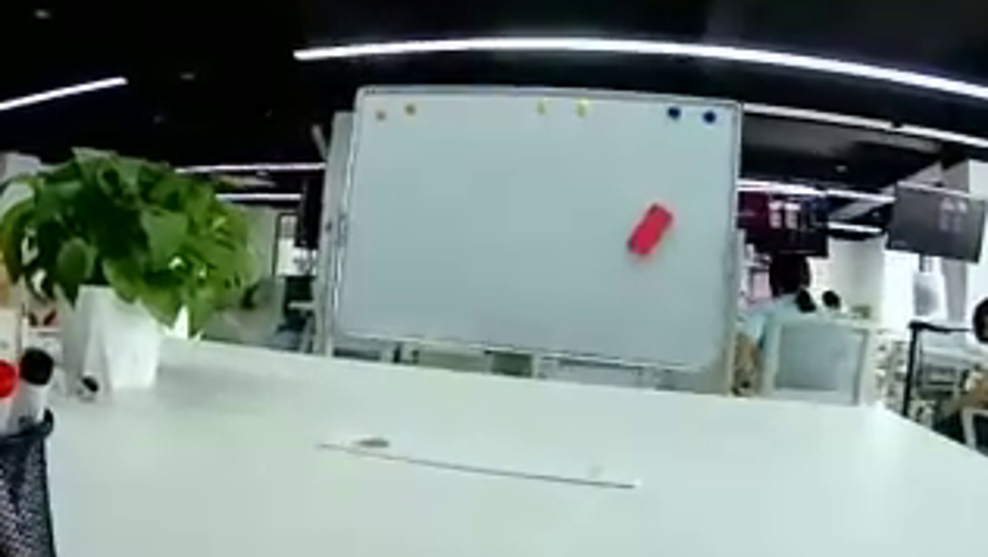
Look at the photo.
From the image, the width of the whiteboard at [492, 201] is estimated at 589mm.
The maximum extent of the whiteboard at [492, 201] is roughly 894mm.
